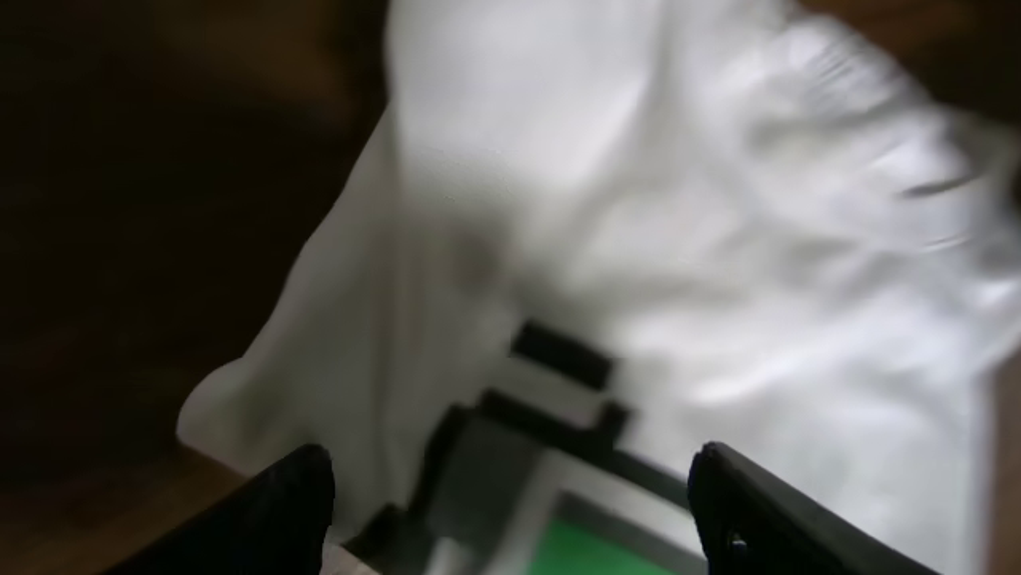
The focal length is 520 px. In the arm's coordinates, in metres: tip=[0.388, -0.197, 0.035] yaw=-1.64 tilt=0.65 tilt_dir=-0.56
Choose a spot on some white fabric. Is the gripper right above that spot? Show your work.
White fabric: pixel (664, 174)
Going straight down, the gripper lands at: (456, 433)
Gap right in the picture ≈ 0.065 m
Gap up in the picture ≈ 0.076 m
Picture right, in the arm's axes = (cos(yaw), sin(yaw)) = (cos(-1.64), sin(-1.64)) = (-0.069, -0.998)
Picture up, in the arm's axes = (-sin(yaw), cos(yaw)) = (0.998, -0.069)
Move = gap right × picture right + gap up × picture up = 0.065 × (-0.069, -0.998) + 0.076 × (0.998, -0.069) = (0.071, -0.070) m
New position = tip + move = (0.388, -0.197) + (0.071, -0.070) = (0.459, -0.267) m
Distance to move = √(0.071² + (-0.070)²) = 0.100 m
Lined up (within 0.02 m)? 0.100 ≥ 0.02, so no
